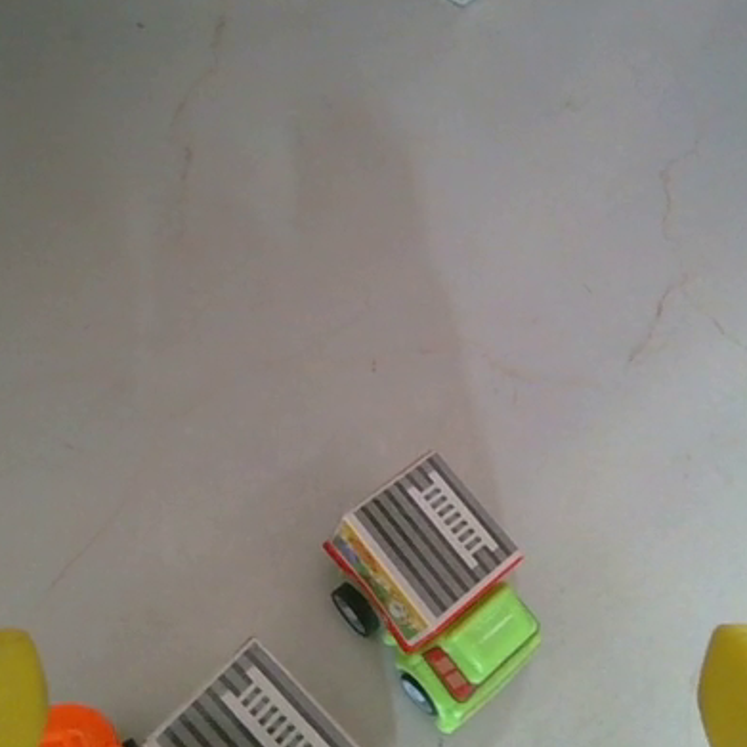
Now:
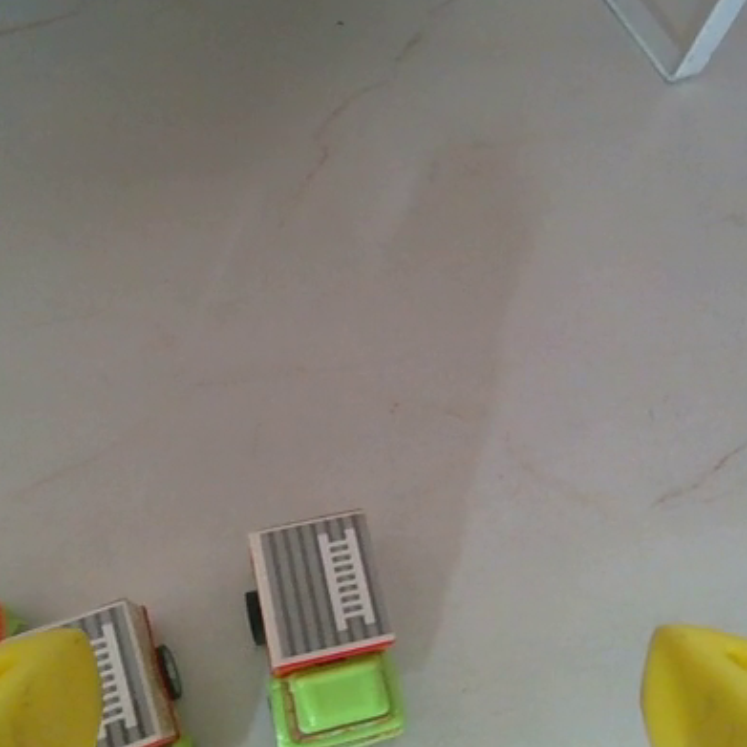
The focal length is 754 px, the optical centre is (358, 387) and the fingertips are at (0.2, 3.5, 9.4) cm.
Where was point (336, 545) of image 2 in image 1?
[428, 492]
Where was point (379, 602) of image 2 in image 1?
[492, 526]
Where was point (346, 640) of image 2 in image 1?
[484, 574]
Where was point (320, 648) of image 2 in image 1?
[464, 592]
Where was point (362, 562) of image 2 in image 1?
[458, 497]
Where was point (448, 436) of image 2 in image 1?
[432, 372]
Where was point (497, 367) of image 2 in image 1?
[445, 295]
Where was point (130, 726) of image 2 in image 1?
out of view
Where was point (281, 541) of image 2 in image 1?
[377, 510]
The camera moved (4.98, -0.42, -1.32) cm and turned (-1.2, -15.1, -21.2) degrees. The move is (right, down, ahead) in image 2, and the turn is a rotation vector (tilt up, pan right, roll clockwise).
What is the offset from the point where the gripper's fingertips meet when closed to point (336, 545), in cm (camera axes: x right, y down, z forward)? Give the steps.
In image 1: (428, 492)
Lens distortion: small
Corrected for the turn = (428, 492) rotated by (1.2, 15.1, 21.2) degrees = (590, 538)
Parallax in x = 590 − 336 = 254 px
Pixels from centre = 590 − 358 = 232 px
Depth = (focal length × move right − pixels from centre × move ahead) / parallax = (754 × 4.98 − 232 × (-1.32)) / 254 = (3754.92 − (-306.24)) / 254 = 4061.16 / 254 = 16.0 cm
Right of the camera = (x − centre x) × depth / focal length = (336 − 358) × 16.0 / 754 = -0.5 cm
Down from the camera = (y − centre y) × depth / focal length = (545 − 387) × 16.0 / 754 = 3.4 cm
From the fingertips = (right, down, depth) − fingertips = (-0.5, 3.4, 16.0) − (0.2, 3.5, 9.4) = (-0.7, -0.1, 6.6) cm
Between the fingers? no
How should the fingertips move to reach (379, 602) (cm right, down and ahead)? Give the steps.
In image 1: (492, 526)
Lens distortion: small
Corrected for the turn = (492, 526) rotated by (1.2, 15.1, 21.2) degrees = (643, 600)
Parallax in x = 643 − 379 = 264 px
Pixels from centre = 643 − 358 = 285 px
Depth = (focal length × move right − pixels from centre × move ahead) / parallax = (754 × 4.98 − 285 × (-1.32)) / 264 = (3754.92 − (-376.2)) / 264 = 4131.12 / 264 = 15.6 cm
Right of the camera = (x − centre x) × depth / focal length = (379 − 358) × 15.6 / 754 = 0.4 cm
Down from the camera = (y − centre y) × depth / focal length = (602 − 387) × 15.6 / 754 = 4.4 cm
From the fingertips = (right, down, depth) − fingertips = (0.4, 4.4, 15.6) − (0.2, 3.5, 9.4) = (0.2, 0.9, 6.2) cm
Between the fingers? no
